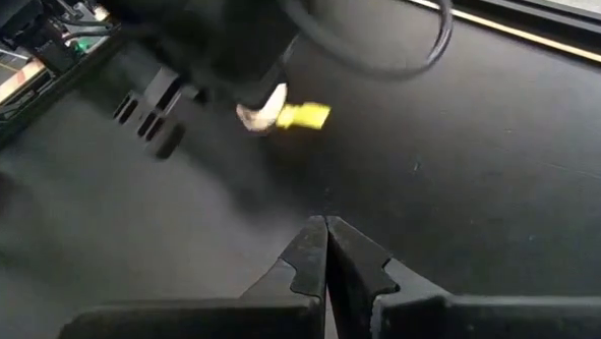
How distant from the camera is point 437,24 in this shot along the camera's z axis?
0.348 m

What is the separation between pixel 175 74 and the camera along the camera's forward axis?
24.7 centimetres

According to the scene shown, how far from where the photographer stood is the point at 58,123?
0.495 metres

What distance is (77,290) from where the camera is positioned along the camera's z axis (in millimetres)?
328

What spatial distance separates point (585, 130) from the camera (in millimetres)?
250

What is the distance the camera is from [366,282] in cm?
6.4

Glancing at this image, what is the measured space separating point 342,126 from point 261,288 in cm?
27.4

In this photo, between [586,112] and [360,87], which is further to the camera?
[360,87]

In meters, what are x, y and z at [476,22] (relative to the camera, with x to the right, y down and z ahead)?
(0.177, -0.147, 0.332)

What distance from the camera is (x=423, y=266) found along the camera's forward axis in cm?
24.0

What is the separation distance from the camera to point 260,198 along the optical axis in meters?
0.313

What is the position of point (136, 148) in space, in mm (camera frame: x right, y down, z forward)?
(-204, -26, 408)

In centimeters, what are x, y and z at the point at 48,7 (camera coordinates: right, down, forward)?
(-38.4, -24.6, 49.8)

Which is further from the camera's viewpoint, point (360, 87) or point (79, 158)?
point (79, 158)

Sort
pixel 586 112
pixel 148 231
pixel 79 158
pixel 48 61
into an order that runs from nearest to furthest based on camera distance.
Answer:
1. pixel 586 112
2. pixel 148 231
3. pixel 79 158
4. pixel 48 61

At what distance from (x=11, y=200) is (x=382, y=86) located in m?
0.501

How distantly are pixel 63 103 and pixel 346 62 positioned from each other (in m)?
0.455

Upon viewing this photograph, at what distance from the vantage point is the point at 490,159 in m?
0.262

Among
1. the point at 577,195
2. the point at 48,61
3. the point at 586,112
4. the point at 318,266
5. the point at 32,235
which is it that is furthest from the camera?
the point at 48,61

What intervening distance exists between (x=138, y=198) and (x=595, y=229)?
15.87 inches

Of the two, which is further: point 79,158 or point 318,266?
point 79,158

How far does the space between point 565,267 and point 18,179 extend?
61.9 cm

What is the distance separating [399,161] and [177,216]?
0.223 m
